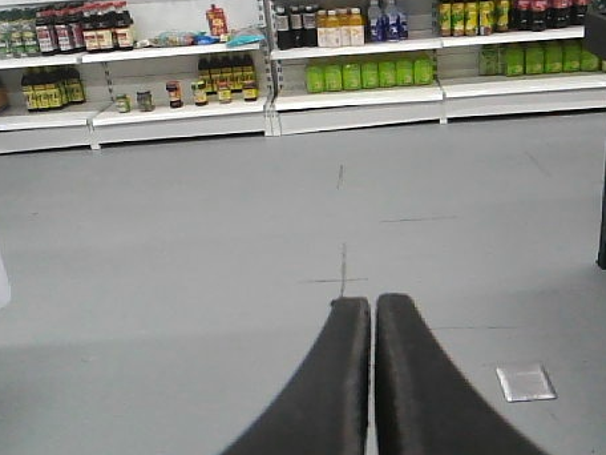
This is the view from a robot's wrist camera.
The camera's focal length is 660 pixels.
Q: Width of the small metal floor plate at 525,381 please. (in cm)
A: Approximately 11.1 cm.
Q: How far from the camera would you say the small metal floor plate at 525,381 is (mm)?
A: Approximately 1541 mm.
